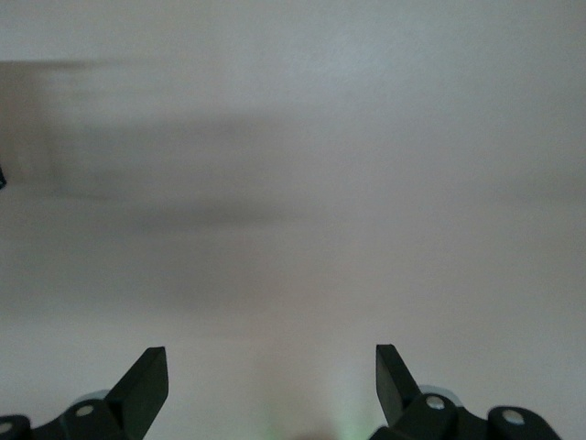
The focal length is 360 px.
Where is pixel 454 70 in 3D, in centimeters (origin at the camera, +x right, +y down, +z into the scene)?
(20.0, -19.0, 44.0)

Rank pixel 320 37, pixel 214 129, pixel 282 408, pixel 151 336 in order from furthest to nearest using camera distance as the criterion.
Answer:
pixel 282 408 > pixel 151 336 > pixel 214 129 > pixel 320 37

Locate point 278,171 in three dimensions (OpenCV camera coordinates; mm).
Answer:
(-22, -67, 482)

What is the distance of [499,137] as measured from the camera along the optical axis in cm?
46.9

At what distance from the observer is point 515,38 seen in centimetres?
42.9

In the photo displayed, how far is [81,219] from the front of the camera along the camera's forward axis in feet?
1.65

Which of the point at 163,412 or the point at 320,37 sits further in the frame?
the point at 163,412

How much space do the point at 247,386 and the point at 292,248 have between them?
0.27m

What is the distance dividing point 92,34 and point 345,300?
19.35 inches

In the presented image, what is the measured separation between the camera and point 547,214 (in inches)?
19.94

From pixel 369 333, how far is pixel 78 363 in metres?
0.49

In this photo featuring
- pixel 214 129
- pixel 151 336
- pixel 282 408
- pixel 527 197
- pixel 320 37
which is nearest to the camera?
pixel 320 37

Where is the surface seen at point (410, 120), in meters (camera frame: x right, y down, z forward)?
(0.150, -0.132, 0.461)

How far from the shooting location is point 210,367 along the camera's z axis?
59.3 cm

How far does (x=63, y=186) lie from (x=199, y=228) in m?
0.19

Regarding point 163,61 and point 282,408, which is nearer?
point 163,61

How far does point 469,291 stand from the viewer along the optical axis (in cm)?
54.8

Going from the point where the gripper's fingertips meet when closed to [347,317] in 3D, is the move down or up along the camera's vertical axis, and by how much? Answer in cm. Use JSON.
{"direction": "down", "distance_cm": 9.3}

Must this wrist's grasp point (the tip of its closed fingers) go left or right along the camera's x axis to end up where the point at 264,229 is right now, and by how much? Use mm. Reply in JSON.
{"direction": "left", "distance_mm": 34}

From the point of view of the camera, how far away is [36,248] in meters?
0.52

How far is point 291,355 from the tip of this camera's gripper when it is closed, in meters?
0.45

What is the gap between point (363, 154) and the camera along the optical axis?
47.5cm

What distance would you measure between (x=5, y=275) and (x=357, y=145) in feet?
1.82

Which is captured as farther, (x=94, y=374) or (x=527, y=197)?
(x=94, y=374)

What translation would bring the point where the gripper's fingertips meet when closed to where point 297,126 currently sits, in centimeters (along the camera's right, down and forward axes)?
(1.3, -18.4, 29.8)

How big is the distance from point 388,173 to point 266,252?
206 millimetres

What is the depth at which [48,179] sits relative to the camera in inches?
18.93
